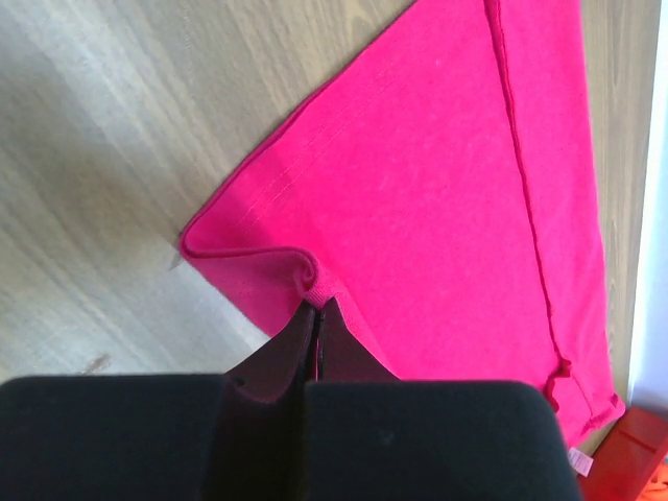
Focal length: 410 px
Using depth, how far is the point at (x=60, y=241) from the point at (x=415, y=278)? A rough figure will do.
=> ~8 inches
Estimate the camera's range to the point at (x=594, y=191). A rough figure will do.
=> ~15 inches
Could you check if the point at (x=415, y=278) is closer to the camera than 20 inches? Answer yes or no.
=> yes
